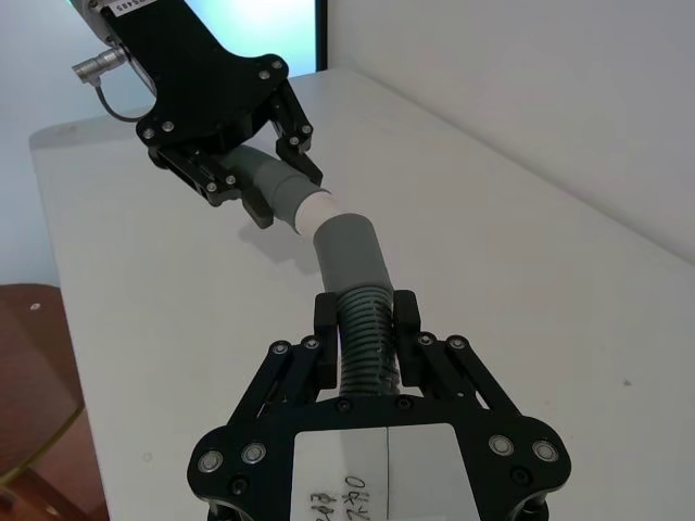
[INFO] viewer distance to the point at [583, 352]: 30.4 centimetres
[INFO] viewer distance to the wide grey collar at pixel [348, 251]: 17.8 centimetres
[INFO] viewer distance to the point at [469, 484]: 10.1 centimetres
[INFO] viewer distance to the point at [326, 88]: 62.6 centimetres
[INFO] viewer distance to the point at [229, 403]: 28.5 centimetres
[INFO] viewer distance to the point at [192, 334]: 32.9 centimetres
